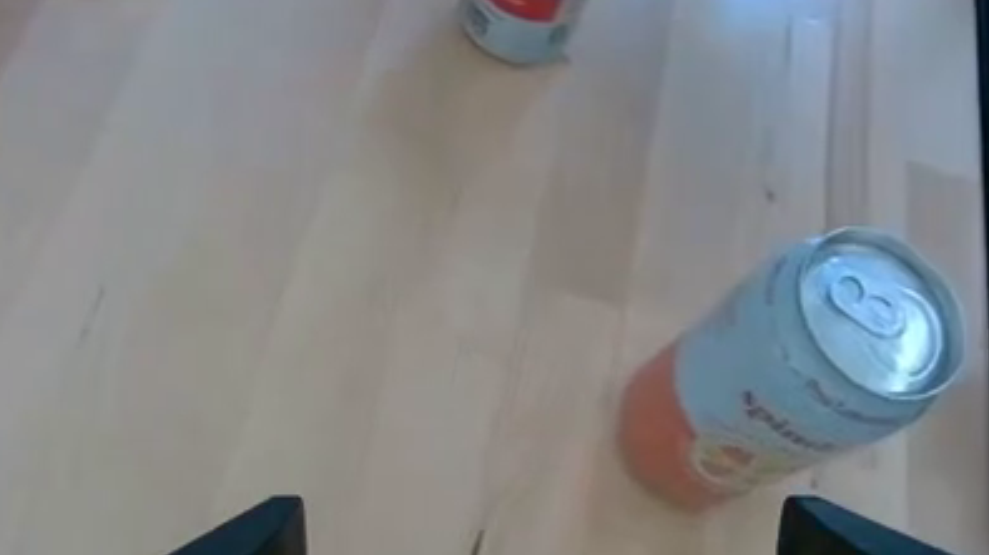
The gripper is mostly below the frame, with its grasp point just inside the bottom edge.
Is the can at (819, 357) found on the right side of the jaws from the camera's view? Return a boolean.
true
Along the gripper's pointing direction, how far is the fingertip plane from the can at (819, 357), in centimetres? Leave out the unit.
11.9
